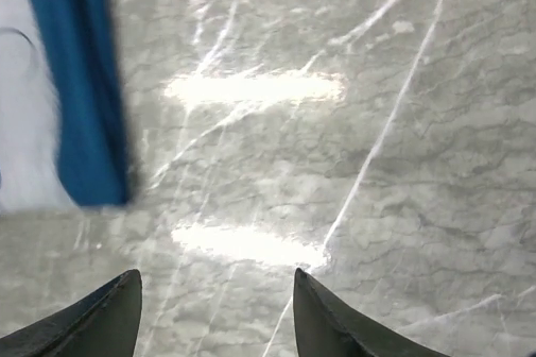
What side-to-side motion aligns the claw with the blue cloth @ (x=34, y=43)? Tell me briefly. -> It comes to 12.5 centimetres to the left.
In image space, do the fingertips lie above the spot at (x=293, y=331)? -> Yes.
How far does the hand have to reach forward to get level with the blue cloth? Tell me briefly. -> 18.6 centimetres ahead.
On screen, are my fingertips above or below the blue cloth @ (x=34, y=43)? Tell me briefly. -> The fingertips appear below the blue cloth @ (x=34, y=43) in the picture.
